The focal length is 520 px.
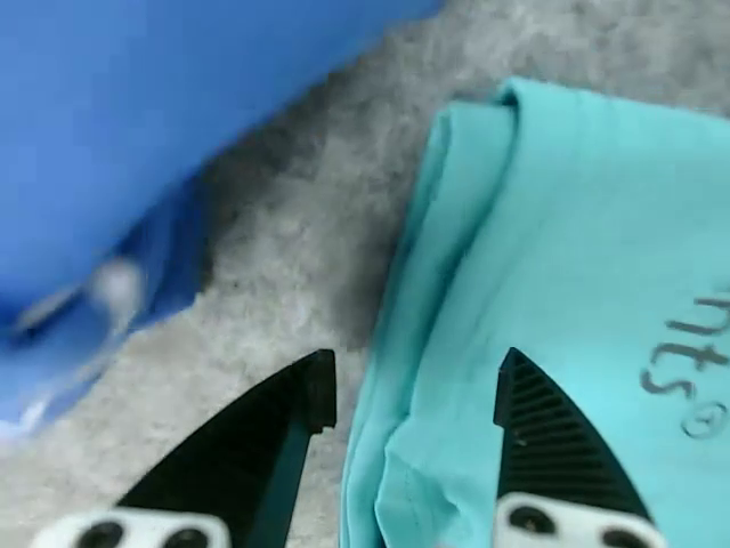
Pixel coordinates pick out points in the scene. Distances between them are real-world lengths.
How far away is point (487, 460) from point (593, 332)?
4.7cm

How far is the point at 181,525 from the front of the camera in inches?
2.92

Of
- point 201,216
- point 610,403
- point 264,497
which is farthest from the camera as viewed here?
point 610,403

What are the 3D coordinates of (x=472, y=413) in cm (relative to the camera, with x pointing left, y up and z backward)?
(-3.1, -3.6, -13.3)

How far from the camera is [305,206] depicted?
0.336 feet

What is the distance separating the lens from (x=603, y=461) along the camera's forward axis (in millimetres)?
86

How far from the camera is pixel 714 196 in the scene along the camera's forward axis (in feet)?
0.319

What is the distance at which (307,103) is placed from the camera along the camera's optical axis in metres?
0.090

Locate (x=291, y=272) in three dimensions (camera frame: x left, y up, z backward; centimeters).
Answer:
(1.3, 0.0, -11.3)

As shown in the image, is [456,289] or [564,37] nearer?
[564,37]

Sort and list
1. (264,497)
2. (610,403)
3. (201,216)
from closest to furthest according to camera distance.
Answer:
(264,497)
(201,216)
(610,403)

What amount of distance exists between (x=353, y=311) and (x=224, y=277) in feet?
0.098

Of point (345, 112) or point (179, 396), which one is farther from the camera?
point (179, 396)

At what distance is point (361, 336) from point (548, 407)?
0.144 feet

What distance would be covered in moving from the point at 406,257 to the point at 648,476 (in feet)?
0.315

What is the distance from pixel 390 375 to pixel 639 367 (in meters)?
0.059

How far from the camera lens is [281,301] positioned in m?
0.118

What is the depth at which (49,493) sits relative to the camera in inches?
6.57

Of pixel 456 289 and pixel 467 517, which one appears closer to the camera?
pixel 456 289

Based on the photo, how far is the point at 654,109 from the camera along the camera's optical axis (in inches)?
3.63

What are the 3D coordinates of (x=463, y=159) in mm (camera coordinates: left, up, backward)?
(-21, 21, -97)

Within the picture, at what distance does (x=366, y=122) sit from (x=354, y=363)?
2.43 inches

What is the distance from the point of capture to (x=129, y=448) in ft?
0.496
